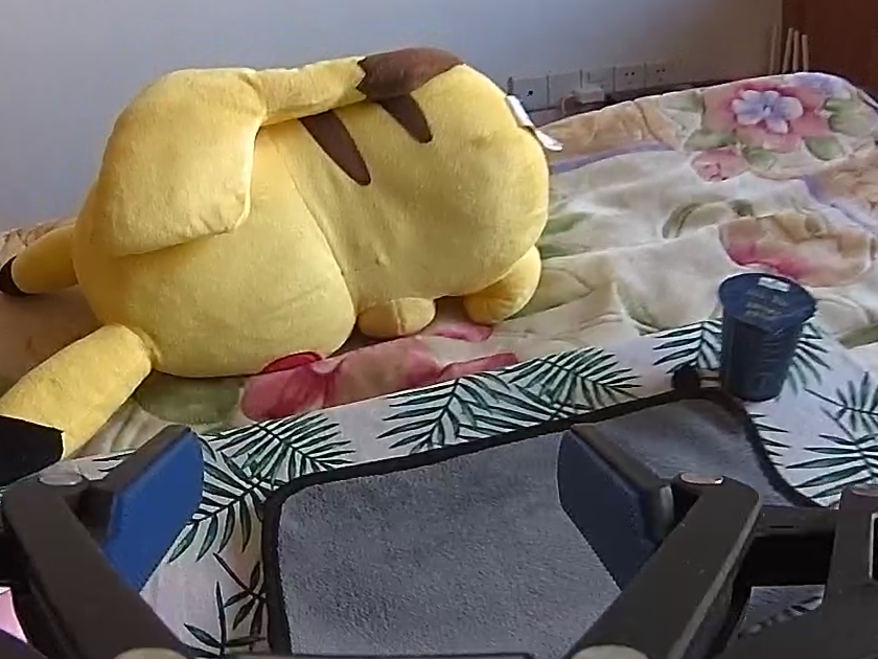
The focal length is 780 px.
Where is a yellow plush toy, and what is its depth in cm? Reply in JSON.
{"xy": [317, 216], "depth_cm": 56.5}
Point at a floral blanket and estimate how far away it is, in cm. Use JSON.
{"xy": [798, 205], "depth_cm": 72.2}
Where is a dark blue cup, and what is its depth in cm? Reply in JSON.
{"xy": [763, 336], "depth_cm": 43.6}
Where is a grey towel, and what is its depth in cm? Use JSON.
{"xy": [432, 540], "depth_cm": 38.7}
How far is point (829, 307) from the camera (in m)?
0.568
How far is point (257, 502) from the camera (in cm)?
43.5
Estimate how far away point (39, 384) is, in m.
0.480
